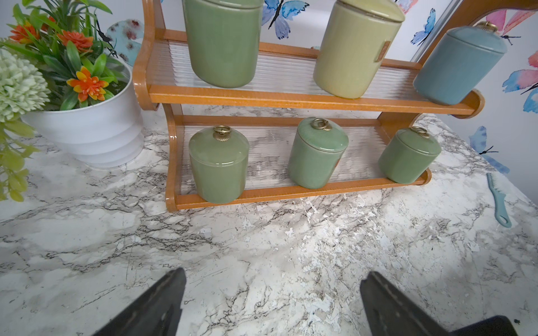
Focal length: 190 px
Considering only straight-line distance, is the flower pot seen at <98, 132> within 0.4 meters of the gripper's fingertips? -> Yes
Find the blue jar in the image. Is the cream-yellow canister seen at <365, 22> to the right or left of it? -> left
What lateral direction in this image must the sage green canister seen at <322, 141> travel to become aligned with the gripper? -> left
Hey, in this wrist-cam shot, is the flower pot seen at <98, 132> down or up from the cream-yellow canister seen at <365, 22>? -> down
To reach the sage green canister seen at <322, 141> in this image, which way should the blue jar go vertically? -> down
